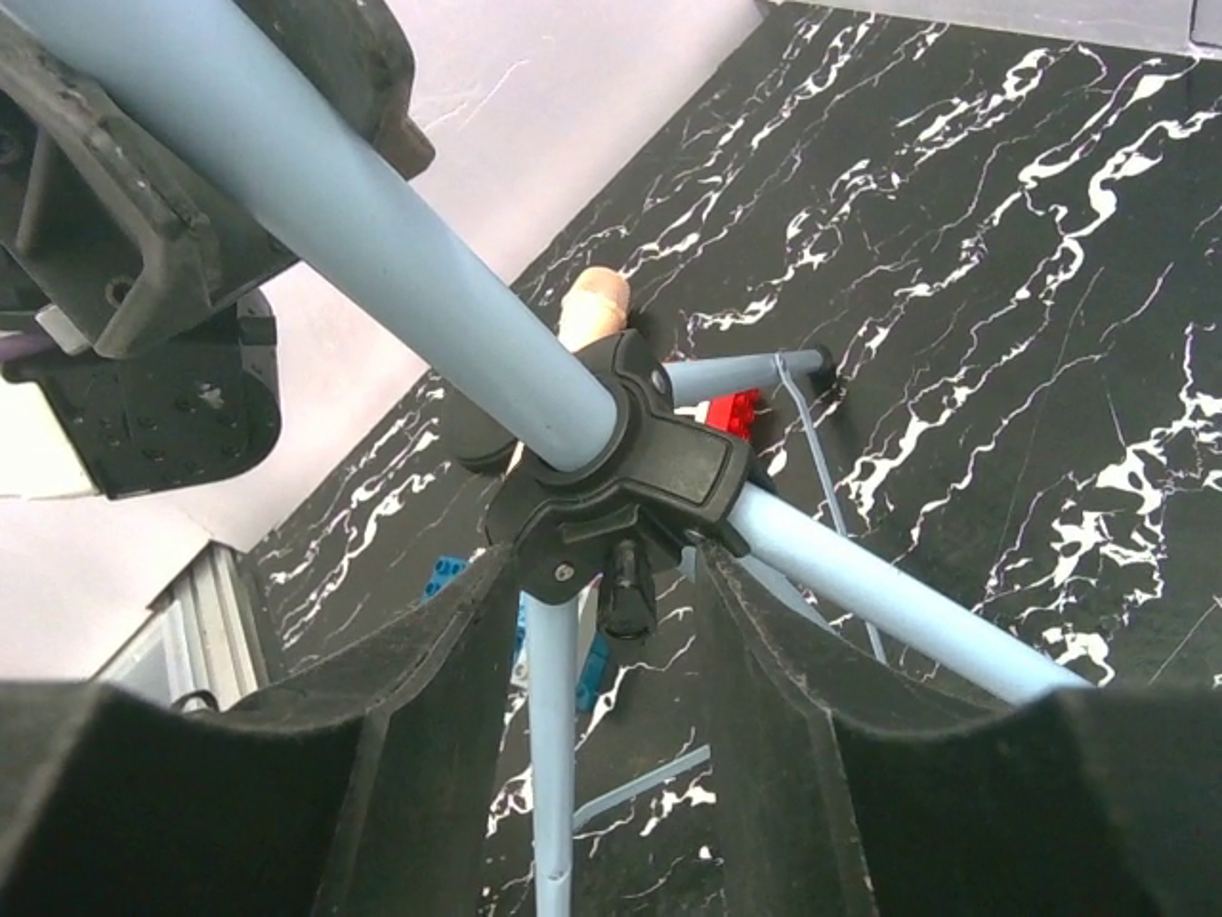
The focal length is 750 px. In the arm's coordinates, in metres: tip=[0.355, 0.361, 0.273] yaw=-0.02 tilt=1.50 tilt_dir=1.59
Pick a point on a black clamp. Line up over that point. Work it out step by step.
Black clamp: pixel (617, 516)
Going straight down, the gripper lands at: (604, 565)
Offset right in the picture ≈ 0.005 m
Offset up in the picture ≈ 0.007 m
Picture right, in the arm's axes = (cos(yaw), sin(yaw)) = (cos(-0.02), sin(-0.02)) = (1.000, -0.020)
Picture up, in the arm's axes = (-sin(yaw), cos(yaw)) = (0.020, 1.000)
Move = offset right * picture right + offset up * picture up = 0.005 * (1.000, -0.020) + 0.007 * (0.020, 1.000) = (0.005, 0.007) m
Goal = tip + move = (0.355, 0.361) + (0.005, 0.007) = (0.360, 0.368) m
Distance to move = sqrt(0.005^2 + 0.007^2) = 0.009 m
Lined up already (within 0.02 m)? 0.009 < 0.02, so yes
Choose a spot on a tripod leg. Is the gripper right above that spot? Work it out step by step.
Tripod leg: pixel (548, 621)
Going straight down, the gripper lands at: (604, 565)
Offset right in the picture ≈ -0.031 m
Offset up in the picture ≈ 0.004 m
Picture right, in the arm's axes = (cos(yaw), sin(yaw)) = (cos(-0.02), sin(-0.02)) = (1.000, -0.020)
Picture up, in the arm's axes = (-sin(yaw), cos(yaw)) = (0.020, 1.000)
Move = offset right * picture right + offset up * picture up = -0.031 * (1.000, -0.020) + 0.004 * (0.020, 1.000) = (-0.031, 0.005) m
Goal = tip + move = (0.355, 0.361) + (-0.031, 0.005) = (0.324, 0.366) m
Distance to move = sqrt((-0.031)^2 + 0.005^2) = 0.031 m
Lined up (within 0.02 m)? 0.031 >= 0.02, so no
